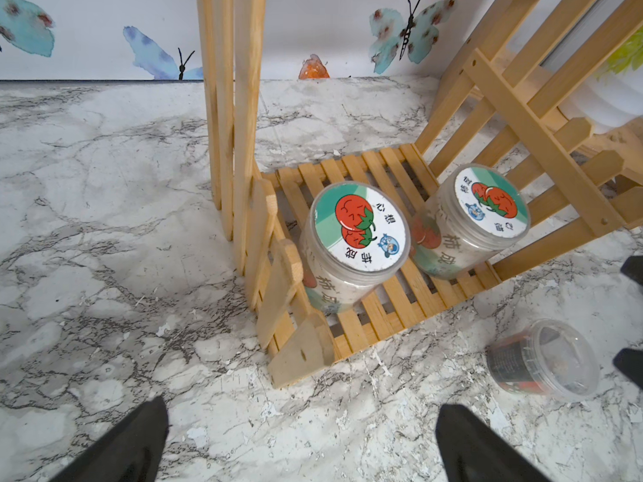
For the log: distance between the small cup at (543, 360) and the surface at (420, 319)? 4.2 inches
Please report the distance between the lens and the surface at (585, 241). 11.1 inches
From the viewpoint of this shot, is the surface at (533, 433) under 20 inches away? yes
